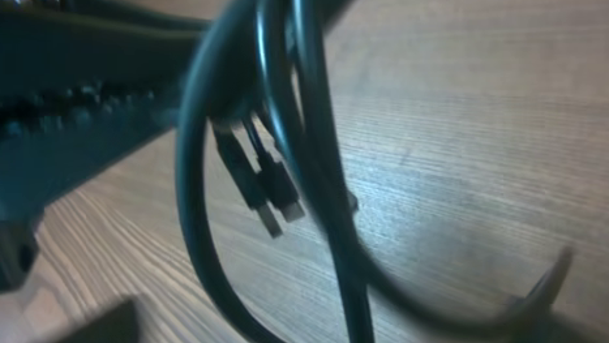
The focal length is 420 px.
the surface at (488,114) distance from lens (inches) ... 9.9
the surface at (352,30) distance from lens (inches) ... 14.2
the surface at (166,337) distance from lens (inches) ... 13.5
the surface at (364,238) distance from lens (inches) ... 10.5
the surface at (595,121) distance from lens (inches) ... 8.3
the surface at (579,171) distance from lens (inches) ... 8.1
